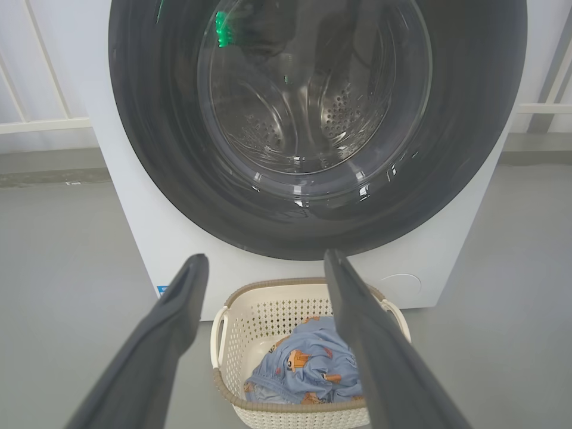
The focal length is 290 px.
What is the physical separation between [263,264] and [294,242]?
3.89 inches

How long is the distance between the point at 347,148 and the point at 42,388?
67.1 cm

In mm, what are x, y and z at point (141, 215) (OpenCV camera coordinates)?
(-219, 3, 439)

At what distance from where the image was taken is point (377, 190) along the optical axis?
16.83 inches

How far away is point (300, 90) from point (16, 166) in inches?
49.65

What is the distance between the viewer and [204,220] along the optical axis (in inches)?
16.56

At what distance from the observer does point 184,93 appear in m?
0.352

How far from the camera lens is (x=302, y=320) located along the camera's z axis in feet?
1.904

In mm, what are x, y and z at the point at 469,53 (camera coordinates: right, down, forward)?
(206, -181, 328)

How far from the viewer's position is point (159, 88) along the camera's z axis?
33.3 centimetres

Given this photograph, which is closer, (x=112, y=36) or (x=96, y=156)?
(x=112, y=36)

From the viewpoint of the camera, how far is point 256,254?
504mm

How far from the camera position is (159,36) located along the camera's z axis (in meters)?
0.305

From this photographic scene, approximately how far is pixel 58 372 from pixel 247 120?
0.573 m

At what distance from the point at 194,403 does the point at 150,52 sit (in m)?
0.522

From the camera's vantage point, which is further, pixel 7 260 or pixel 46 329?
pixel 7 260

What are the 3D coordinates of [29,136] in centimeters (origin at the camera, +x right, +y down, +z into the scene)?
(-104.6, -32.0, 112.6)

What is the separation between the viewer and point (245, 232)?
1.425 ft

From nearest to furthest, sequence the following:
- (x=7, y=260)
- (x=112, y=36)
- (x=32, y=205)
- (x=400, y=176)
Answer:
1. (x=112, y=36)
2. (x=400, y=176)
3. (x=7, y=260)
4. (x=32, y=205)

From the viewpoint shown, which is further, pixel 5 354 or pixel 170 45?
pixel 5 354

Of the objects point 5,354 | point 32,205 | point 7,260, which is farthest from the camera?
point 32,205

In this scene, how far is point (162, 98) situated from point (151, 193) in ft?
0.475

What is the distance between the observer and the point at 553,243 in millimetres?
822
